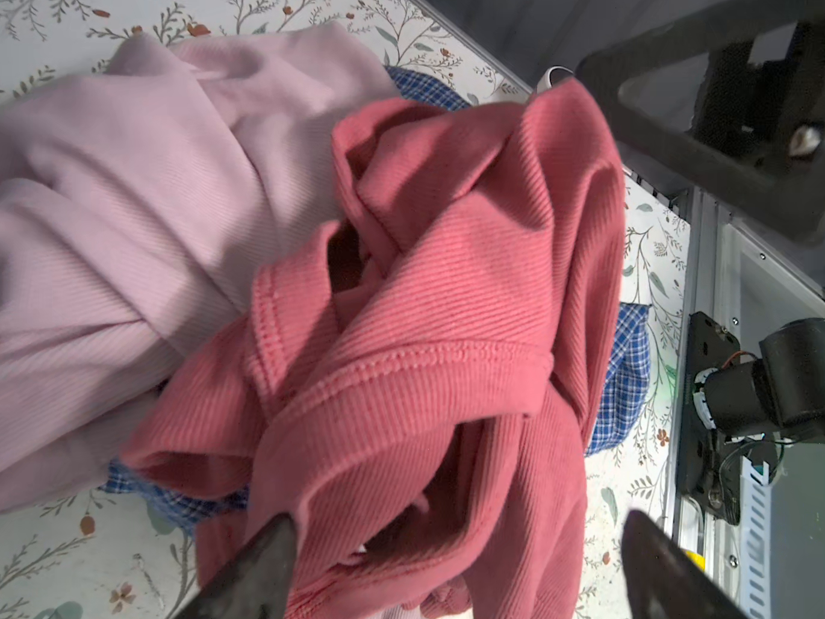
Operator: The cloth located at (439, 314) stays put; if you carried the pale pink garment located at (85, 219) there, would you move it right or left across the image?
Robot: Right.
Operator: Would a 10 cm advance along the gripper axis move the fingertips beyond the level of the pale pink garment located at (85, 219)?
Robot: Yes.
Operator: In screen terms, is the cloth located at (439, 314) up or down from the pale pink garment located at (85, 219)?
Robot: Down.
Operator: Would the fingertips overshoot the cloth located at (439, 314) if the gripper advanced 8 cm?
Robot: Yes.
